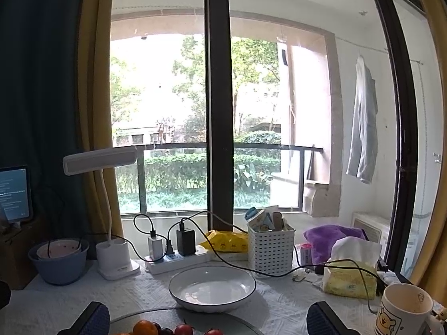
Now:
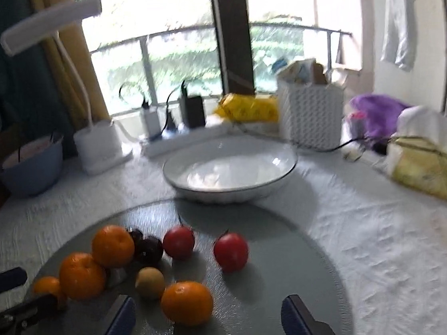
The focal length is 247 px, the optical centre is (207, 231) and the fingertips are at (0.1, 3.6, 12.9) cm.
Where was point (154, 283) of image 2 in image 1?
out of view
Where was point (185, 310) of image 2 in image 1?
out of view
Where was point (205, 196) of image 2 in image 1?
[197, 307]
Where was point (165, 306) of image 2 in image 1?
out of view
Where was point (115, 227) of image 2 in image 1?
[148, 321]
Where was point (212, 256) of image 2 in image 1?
out of view
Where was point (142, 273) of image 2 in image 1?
out of view
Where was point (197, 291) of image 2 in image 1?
out of view
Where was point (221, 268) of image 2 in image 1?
out of view
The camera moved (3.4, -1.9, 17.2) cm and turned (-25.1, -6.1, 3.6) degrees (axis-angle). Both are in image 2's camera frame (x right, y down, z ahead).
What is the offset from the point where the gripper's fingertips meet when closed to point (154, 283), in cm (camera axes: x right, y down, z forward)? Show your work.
Match in image 1: out of view, so can't triangulate
Depth ≈ 18.9 cm
Right of the camera ≈ -4.2 cm
Down from the camera ≈ 4.1 cm
Offset = (right, down, depth) - fingertips = (-4.2, 4.1, 18.9) - (0.1, 3.6, 12.9) = (-4.3, 0.5, 6.0) cm
Is that point where the fingertips would close? no
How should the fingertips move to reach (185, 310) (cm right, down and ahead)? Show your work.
Match in image 1: out of view, so can't triangulate
Depth ≈ 15.9 cm
Right of the camera ≈ -1.5 cm
Down from the camera ≈ 5.3 cm
Offset = (right, down, depth) - fingertips = (-1.5, 5.3, 15.9) - (0.1, 3.6, 12.9) = (-1.6, 1.7, 3.0) cm
Is that point where the fingertips would close? no
